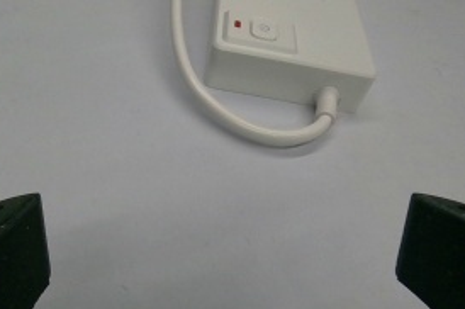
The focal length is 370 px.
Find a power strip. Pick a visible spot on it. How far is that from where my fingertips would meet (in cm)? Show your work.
Where the fingertips would meet: pixel (232, 225), depth ≈ 11.2 cm
Power strip: pixel (289, 44), depth ≈ 18.7 cm
Ahead = object depth - fingertip depth = 18.7 - 11.2 = 7.5 cm
Right of the fingertips ≈ 3.7 cm
Down from the fingertips ≈ -8.7 cm
Distance = √(ahead² + right² + down²) = √(7.5² + 3.7² + (-8.7)²) = 12.1 cm
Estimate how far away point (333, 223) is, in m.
0.161
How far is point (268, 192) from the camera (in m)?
0.165
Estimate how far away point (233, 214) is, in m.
0.155
